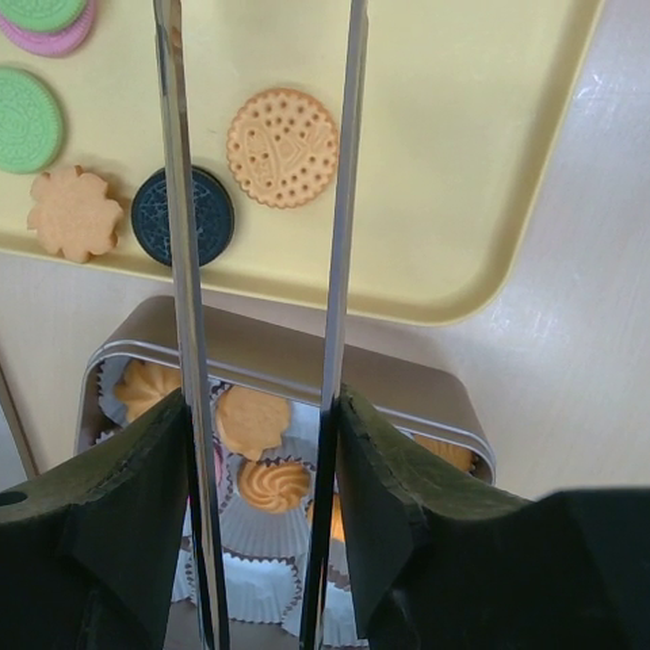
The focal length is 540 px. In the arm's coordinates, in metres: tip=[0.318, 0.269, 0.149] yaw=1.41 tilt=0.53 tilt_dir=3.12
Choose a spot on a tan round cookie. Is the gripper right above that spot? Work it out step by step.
Tan round cookie: at (282, 148)
Going straight down, the gripper lands at: (292, 287)
Gap right in the image ≈ -0.003 m
Gap up in the image ≈ 0.063 m
Image right, in the arm's axes = (cos(yaw), sin(yaw)) = (cos(1.41), sin(1.41)) = (0.160, 0.987)
Image up, in the arm's axes = (-sin(yaw), cos(yaw)) = (-0.987, 0.160)
Move = gap right * image right + gap up * image up = -0.003 * (0.160, 0.987) + 0.063 * (-0.987, 0.160) = (-0.063, 0.007) m
Target = tip + move = (0.318, 0.269) + (-0.063, 0.007) = (0.255, 0.276) m
Length of the move = sqrt((-0.063)^2 + 0.007^2) = 0.063 m
Lined up (within 0.02 m)? 0.063 >= 0.02, so no
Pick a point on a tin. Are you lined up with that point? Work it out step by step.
Tin: at (253, 355)
Going straight down, the gripper lands at: (292, 287)
Gap right in the image ≈ -0.015 m
Gap up in the image ≈ -0.024 m
Image right, in the arm's axes = (cos(yaw), sin(yaw)) = (cos(1.41), sin(1.41)) = (0.160, 0.987)
Image up, in the arm's axes = (-sin(yaw), cos(yaw)) = (-0.987, 0.160)
Move = gap right * image right + gap up * image up = -0.015 * (0.160, 0.987) + (-0.024) * (-0.987, 0.160) = (0.021, -0.019) m
Target = tip + move = (0.318, 0.269) + (0.021, -0.019) = (0.339, 0.250) m
Length of the move = sqrt(0.021^2 + (-0.019)^2) = 0.028 m
Lined up (within 0.02 m)? 0.028 >= 0.02, so no
